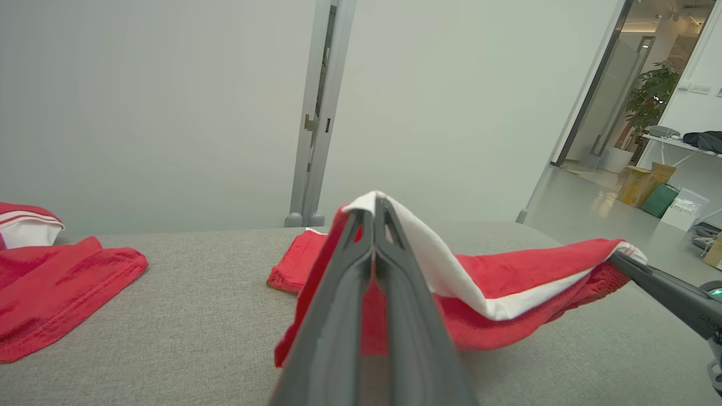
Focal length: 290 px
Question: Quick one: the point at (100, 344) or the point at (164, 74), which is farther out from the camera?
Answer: point at (164, 74)

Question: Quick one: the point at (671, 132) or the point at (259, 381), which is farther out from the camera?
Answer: point at (671, 132)

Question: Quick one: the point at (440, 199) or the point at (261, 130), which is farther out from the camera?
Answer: point at (440, 199)

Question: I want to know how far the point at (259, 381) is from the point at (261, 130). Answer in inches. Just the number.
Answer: 20.6

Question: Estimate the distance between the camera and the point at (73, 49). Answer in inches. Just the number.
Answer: 17.4

